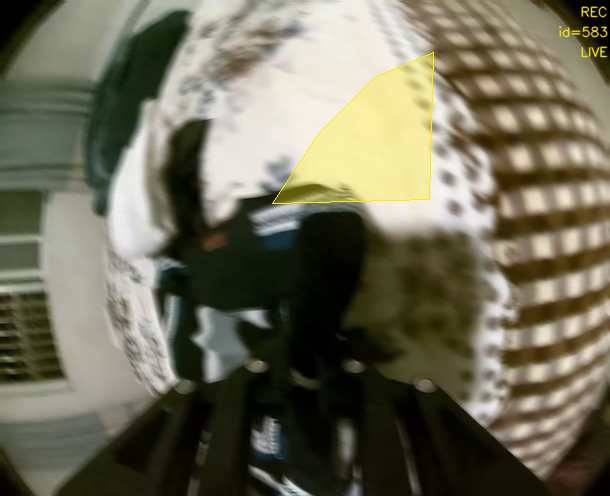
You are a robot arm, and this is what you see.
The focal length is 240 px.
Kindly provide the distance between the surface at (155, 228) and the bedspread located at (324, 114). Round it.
27cm
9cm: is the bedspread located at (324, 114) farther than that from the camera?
yes
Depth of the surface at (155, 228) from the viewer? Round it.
28cm
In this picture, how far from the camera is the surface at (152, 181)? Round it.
28cm
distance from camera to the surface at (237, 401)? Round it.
6cm
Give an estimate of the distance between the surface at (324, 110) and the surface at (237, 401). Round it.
20cm
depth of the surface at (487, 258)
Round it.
10cm
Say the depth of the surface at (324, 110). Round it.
16cm
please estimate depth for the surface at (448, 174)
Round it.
12cm
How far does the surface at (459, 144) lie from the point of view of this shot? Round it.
11cm
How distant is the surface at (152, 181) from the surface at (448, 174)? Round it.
35cm
